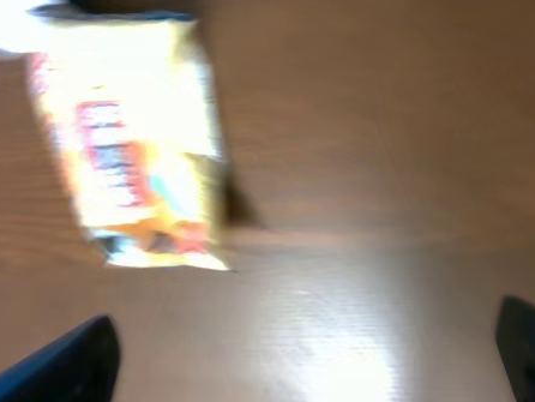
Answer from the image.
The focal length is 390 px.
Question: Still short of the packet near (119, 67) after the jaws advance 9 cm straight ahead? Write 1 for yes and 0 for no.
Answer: 1

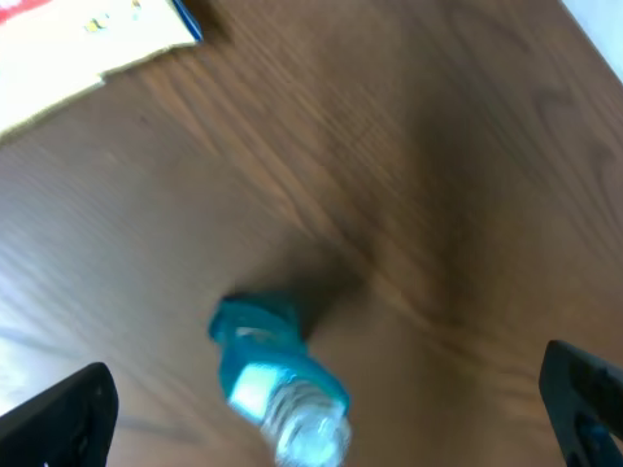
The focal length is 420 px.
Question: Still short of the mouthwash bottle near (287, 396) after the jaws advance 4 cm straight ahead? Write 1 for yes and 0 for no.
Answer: 1

